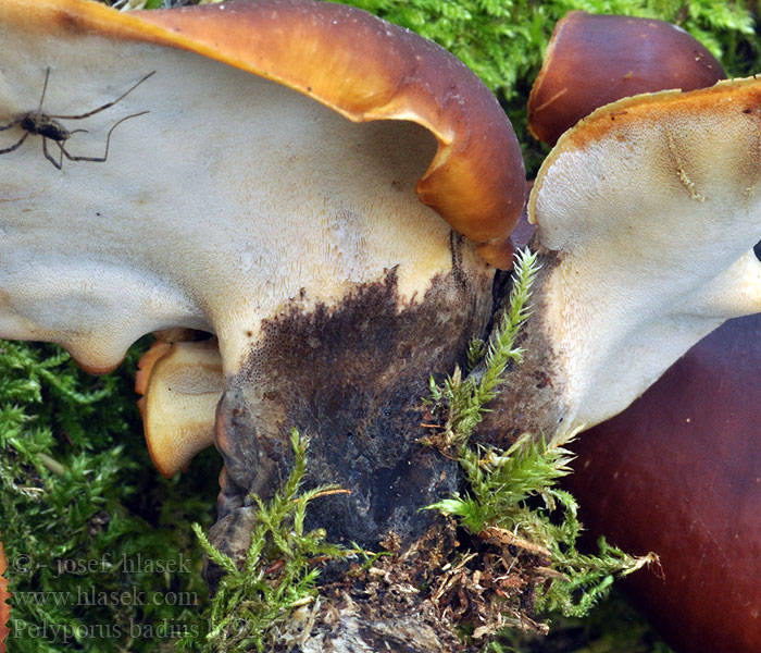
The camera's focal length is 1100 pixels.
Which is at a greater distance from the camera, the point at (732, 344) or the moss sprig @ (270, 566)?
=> the point at (732, 344)
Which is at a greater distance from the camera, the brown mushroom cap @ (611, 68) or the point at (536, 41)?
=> the point at (536, 41)
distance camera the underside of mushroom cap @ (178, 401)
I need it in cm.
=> approximately 16 cm
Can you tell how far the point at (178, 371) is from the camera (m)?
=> approximately 0.16 m
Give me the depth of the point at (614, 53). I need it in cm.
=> approximately 15 cm
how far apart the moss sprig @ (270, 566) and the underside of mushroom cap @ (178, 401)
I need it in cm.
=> approximately 4 cm
